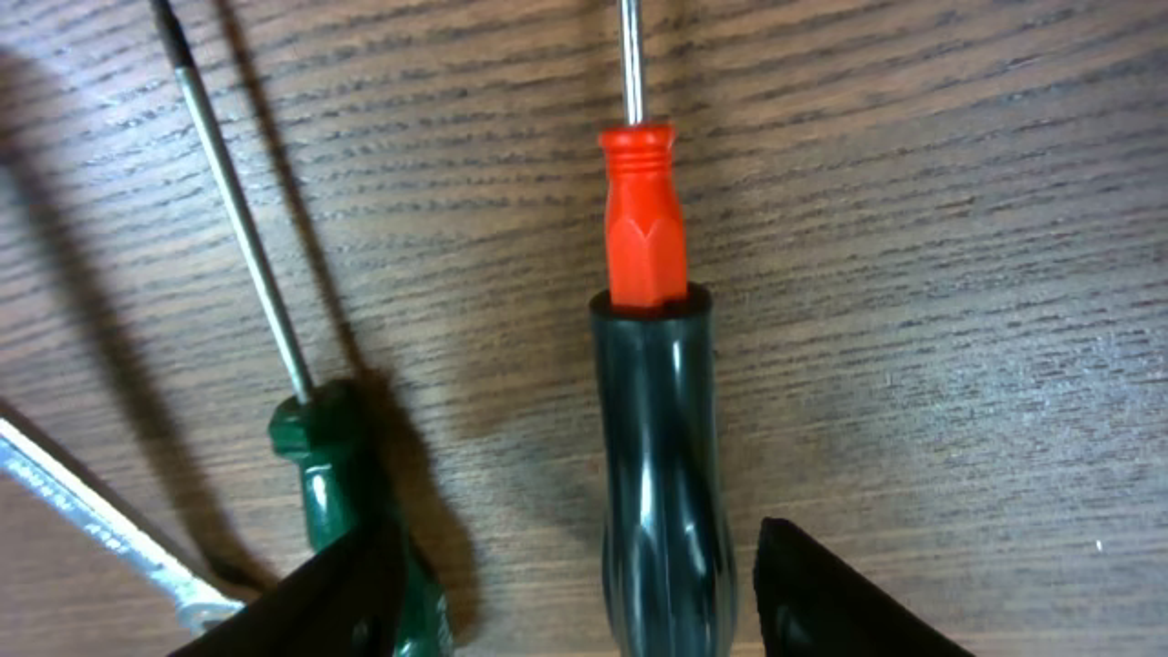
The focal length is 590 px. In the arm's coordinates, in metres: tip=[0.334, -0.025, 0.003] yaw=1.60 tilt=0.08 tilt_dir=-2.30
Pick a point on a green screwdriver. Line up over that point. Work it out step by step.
Green screwdriver: pixel (322, 426)
Spot straight below the gripper: (583, 481)
Gap right in the picture ≈ -0.043 m
Gap up in the picture ≈ 0.016 m
Picture right, in the arm's axes = (cos(yaw), sin(yaw)) = (cos(1.60), sin(1.60)) = (-0.029, 1.000)
Picture up, in the arm's axes = (-sin(yaw), cos(yaw)) = (-1.000, -0.029)
Move = gap right · picture right + gap up · picture up = -0.043 · (-0.029, 1.000) + 0.016 · (-1.000, -0.029) = (-0.015, -0.043) m
New position = tip + move = (0.334, -0.025) + (-0.015, -0.043) = (0.319, -0.068) m
Length of the move = √((-0.015)² + (-0.043)²) = 0.046 m
Already lined up (within 0.02 m)? 0.046 ≥ 0.02, so no
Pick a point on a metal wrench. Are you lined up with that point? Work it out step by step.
Metal wrench: pixel (59, 484)
Spot straight below the gripper: (583, 481)
Gap right in the picture ≈ -0.092 m
Gap up in the picture ≈ 0.003 m
Picture right, in the arm's axes = (cos(yaw), sin(yaw)) = (cos(1.60), sin(1.60)) = (-0.029, 1.000)
Picture up, in the arm's axes = (-sin(yaw), cos(yaw)) = (-1.000, -0.029)
Move = gap right · picture right + gap up · picture up = -0.092 · (-0.029, 1.000) + 0.003 · (-1.000, -0.029) = (0.000, -0.092) m
New position = tip + move = (0.334, -0.025) + (0.000, -0.092) = (0.334, -0.117) m
Length of the move = √(0.000² + (-0.092)²) = 0.092 m
Lined up (within 0.02 m)? 0.092 ≥ 0.02, so no
